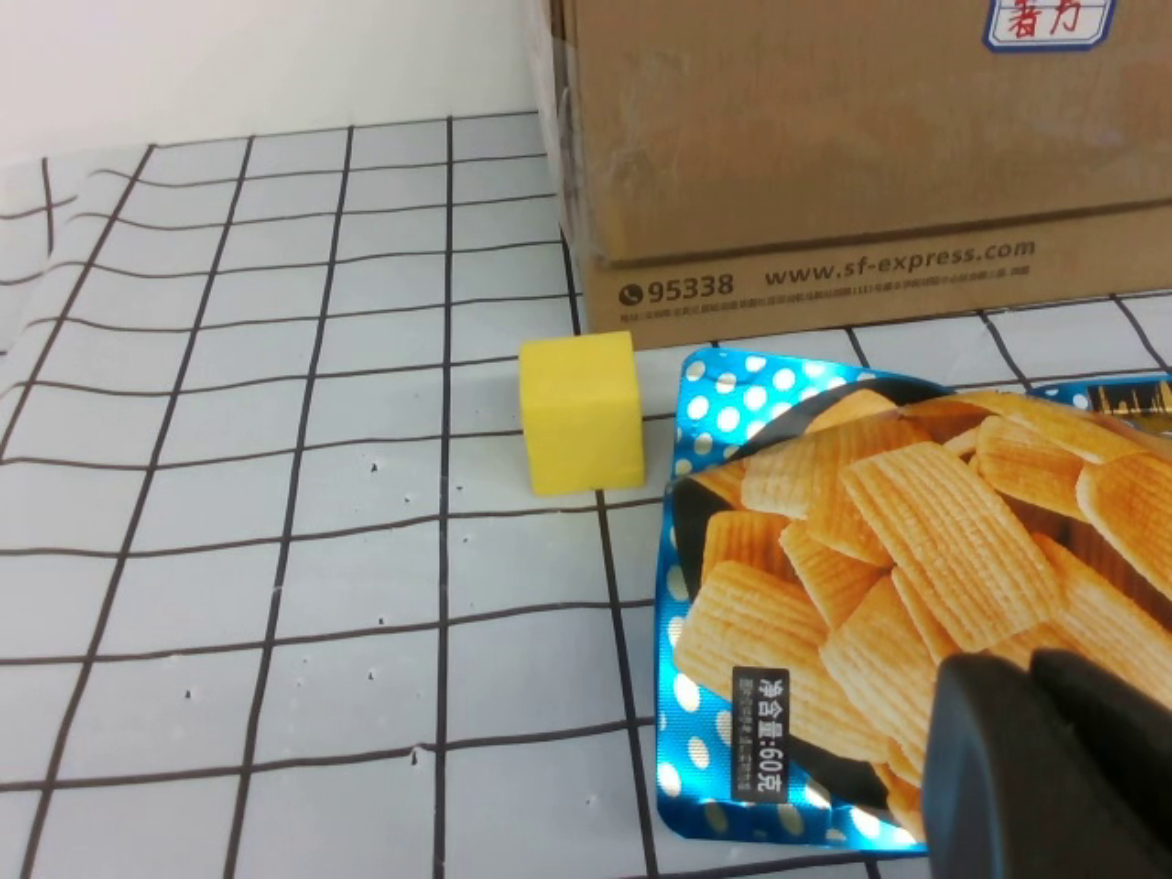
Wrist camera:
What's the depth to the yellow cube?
33.1 centimetres
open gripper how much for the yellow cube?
3.5 centimetres
